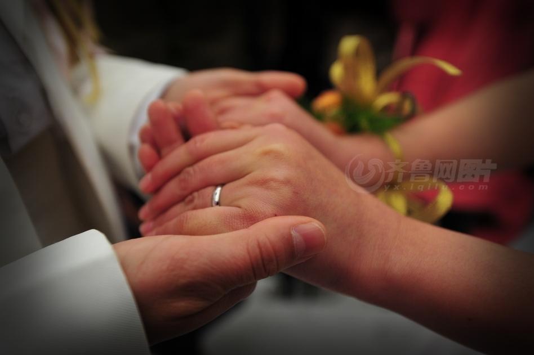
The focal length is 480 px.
**I'd like to know the width of the yellow ribbon bow at 378,98. (Unit: inches)**
4.6 inches

**Let me know the depth of the yellow ribbon bow at 378,98. (Unit: inches)**
15.2 inches

